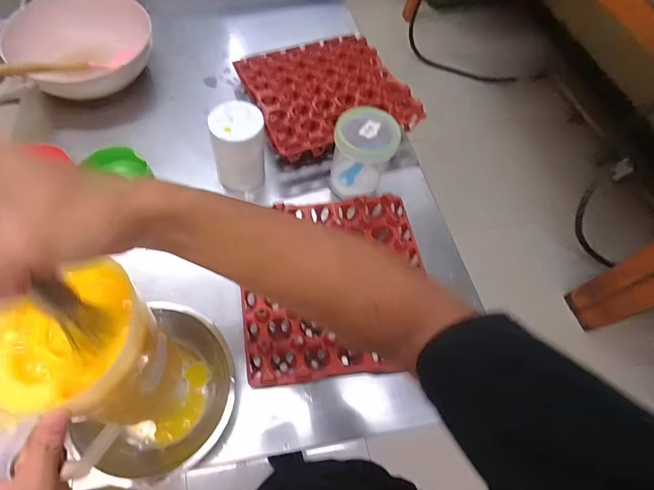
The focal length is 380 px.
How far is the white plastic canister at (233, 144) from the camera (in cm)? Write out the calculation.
Edge pixels: (231, 100), (251, 200)
Real size ≈ 17.9 cm
Size in the image = √((251 − 231)² + (200 − 100)²) = 102 px
Distance = focal length × real size / size in the image = 380 × 17.9 / 102 = 66.7 cm
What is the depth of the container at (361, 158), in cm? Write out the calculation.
Edge pixels: (365, 106), (365, 195)
Real size ≈ 15.5 cm
Size in the image = 195 − 106 = 89 px
Distance = focal length × real size / size in the image = 380 × 15.5 / 89 = 66.2 cm
